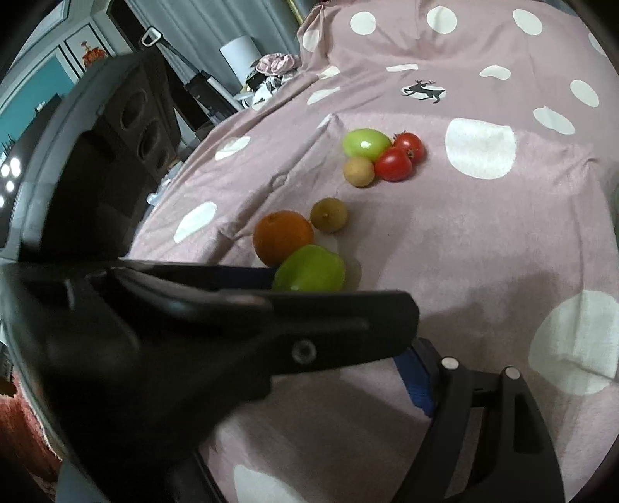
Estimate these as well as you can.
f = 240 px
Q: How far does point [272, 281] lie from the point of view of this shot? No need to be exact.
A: Point [272, 281] sits about 6 inches away.
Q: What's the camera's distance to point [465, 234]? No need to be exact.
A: I'd estimate 5 inches.
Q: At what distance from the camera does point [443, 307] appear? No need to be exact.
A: I'd estimate 4 inches.
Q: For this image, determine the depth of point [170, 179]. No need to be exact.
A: Somewhere near 31 inches.
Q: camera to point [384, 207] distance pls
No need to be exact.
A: Approximately 7 inches.
